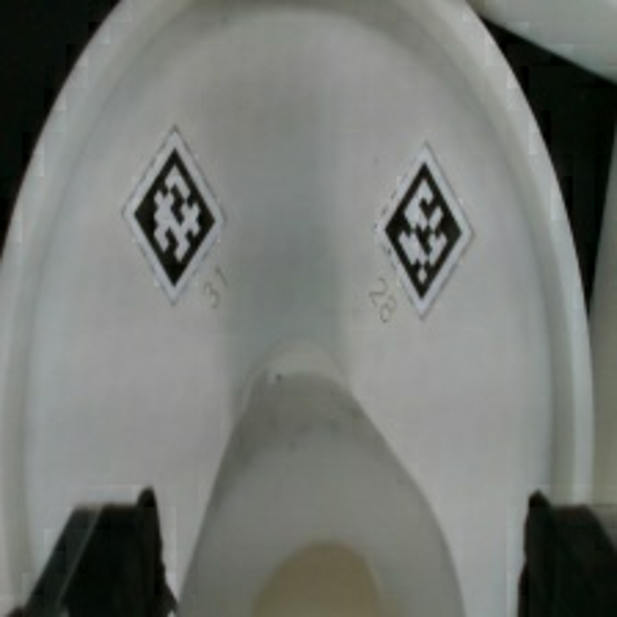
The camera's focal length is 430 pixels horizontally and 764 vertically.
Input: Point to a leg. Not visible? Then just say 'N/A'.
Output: (x=326, y=455)
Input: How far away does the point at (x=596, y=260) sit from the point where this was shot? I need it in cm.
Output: 16.0 cm
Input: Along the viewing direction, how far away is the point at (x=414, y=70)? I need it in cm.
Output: 15.4 cm
